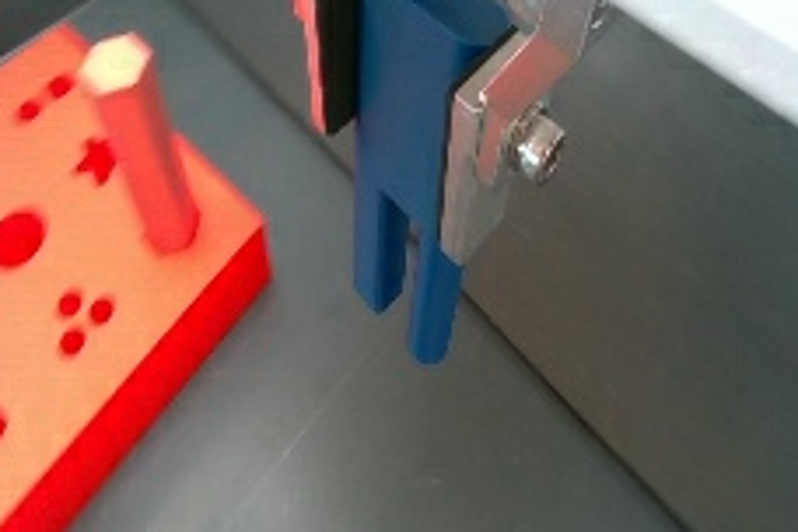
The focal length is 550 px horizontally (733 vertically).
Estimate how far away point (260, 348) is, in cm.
37.0
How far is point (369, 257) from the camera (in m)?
0.18
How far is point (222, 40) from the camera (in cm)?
49.7
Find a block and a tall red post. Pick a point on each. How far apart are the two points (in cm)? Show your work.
Block: at (397, 166), depth ≈ 14.6 cm
Tall red post: at (148, 138), depth ≈ 28.3 cm
Gap in the image plane ≈ 12.8 cm
Depth gap = 28.3 - 14.6 = 13.7 cm
Straight-line distance = √(gap in the image plane² + depth gap²) = √(12.8² + 13.7²) = 18.7 cm
